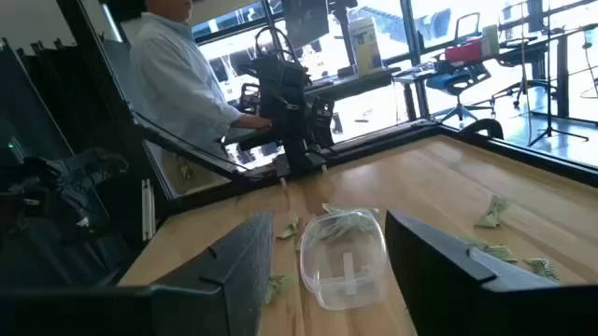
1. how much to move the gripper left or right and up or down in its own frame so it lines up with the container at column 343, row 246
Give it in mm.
46mm right; 195mm down
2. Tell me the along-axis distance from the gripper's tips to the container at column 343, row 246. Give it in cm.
around 26.3cm
